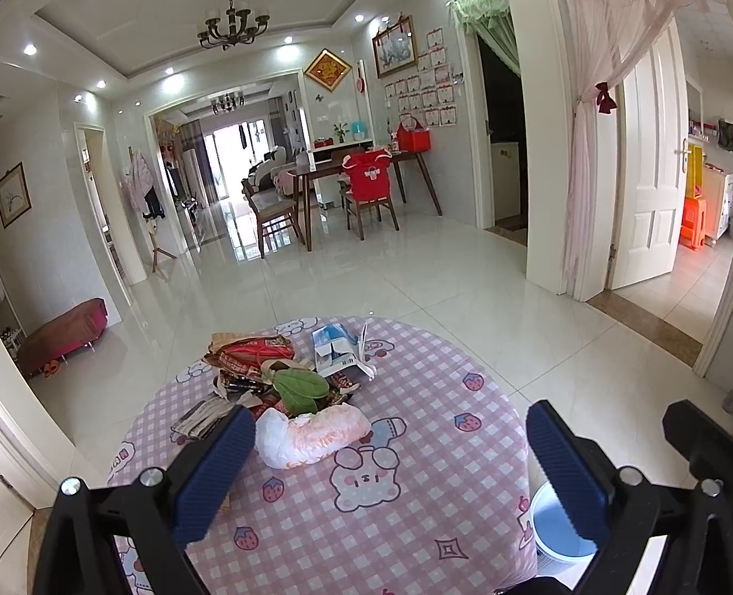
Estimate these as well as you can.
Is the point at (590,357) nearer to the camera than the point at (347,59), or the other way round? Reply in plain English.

The closer one is the point at (590,357).

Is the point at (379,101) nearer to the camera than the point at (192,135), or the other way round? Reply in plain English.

The closer one is the point at (379,101).

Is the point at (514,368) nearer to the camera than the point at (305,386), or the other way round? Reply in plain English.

The closer one is the point at (305,386).

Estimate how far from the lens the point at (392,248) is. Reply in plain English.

Estimated at 273 centimetres.

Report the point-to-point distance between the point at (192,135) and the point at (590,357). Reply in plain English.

Roughly 589 centimetres.

